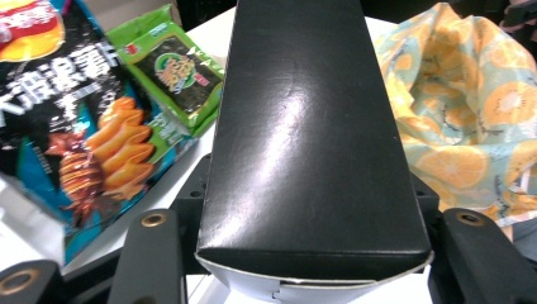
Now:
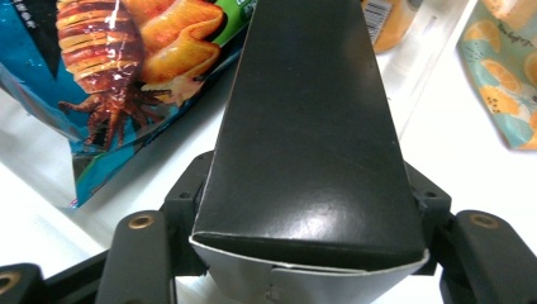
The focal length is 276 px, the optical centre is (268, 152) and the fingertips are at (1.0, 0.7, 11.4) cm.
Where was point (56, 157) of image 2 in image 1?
[54, 238]
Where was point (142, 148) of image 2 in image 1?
[107, 227]
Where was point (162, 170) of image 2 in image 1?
[120, 240]
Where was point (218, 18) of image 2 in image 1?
[150, 149]
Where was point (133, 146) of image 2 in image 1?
[100, 226]
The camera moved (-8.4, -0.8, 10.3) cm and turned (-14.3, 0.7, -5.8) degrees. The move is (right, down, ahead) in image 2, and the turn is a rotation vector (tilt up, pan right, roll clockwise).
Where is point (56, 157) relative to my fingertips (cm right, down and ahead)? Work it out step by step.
Same point in image 1: (54, 238)
Lens distortion: small
Without the rotation = (54, 238) rotated by (14.3, -0.7, 5.8) degrees = (52, 146)
Parallax in y = 146 - 157 = -11 px
Pixels from centre = 146 - 152 = -6 px
Depth = (focal length * move down - pixels from centre * move ahead) / parallax = (276 * (-0.8) - (-6) * 10.3) / (-11) = (-220.8 - (-61.8)) / (-11) = -159 / (-11) = 14.5 cm
Right of the camera: about -11.3 cm
Down from the camera: about 0.3 cm
From the fingertips = (right, down, depth) - fingertips = (-11.3, 0.3, 14.5) - (1.0, 0.7, 11.4) = (-12.3, -0.4, 3.1) cm
If I closed now, would that point be between the fingertips? no
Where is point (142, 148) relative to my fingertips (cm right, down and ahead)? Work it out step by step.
Same point in image 1: (107, 227)
Lens distortion: small, but the shift is too small to rely on once the turn is undone
Depth: about 15.9 cm
Right of the camera = (x - centre x) * depth / focal length = (142 - 268) * 15.9 / 276 = -7.3 cm
Down from the camera = (y - centre y) * depth / focal length = (148 - 152) * 15.9 / 276 = -0.2 cm
From the fingertips = (right, down, depth) - fingertips = (-7.3, -0.2, 15.9) - (1.0, 0.7, 11.4) = (-8.3, -0.9, 4.5) cm
If I closed now, would that point be between the fingertips? no
